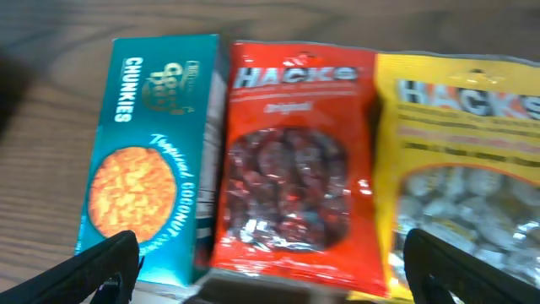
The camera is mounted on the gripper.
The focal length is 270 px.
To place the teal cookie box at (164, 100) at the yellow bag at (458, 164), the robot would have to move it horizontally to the right in the image.
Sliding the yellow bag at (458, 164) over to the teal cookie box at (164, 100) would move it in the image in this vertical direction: up.
